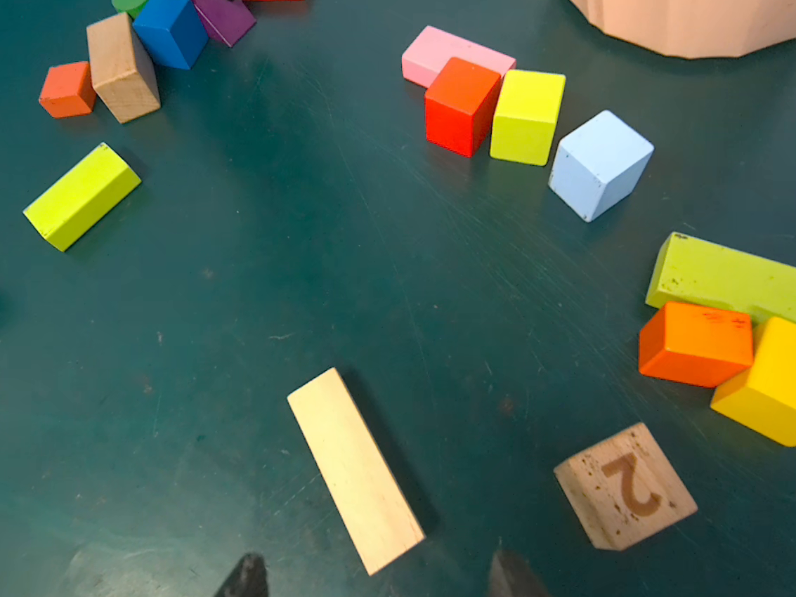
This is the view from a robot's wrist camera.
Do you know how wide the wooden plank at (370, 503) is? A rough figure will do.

Around 1 inch, I'd say.

